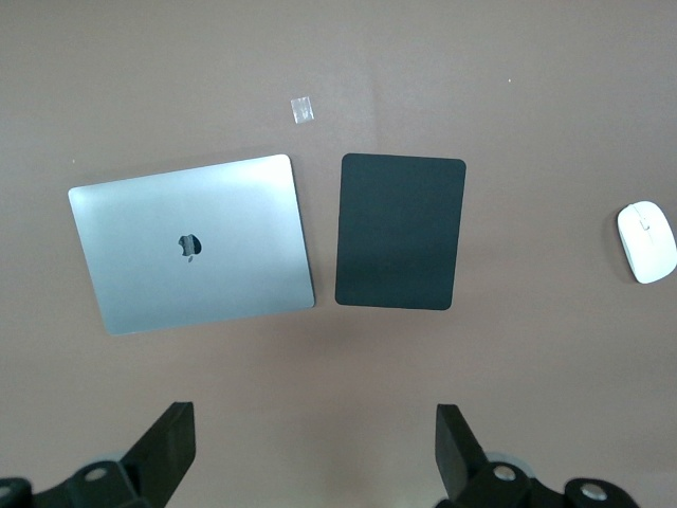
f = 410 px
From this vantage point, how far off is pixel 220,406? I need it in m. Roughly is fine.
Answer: About 0.61 m from the camera.
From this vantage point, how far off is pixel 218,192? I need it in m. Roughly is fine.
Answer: About 0.54 m from the camera.
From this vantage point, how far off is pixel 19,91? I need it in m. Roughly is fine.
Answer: About 0.53 m from the camera.
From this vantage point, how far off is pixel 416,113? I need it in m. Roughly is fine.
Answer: About 0.52 m from the camera.
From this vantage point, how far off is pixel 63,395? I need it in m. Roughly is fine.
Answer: About 0.61 m from the camera.
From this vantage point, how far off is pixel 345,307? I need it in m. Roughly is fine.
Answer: About 0.58 m from the camera.
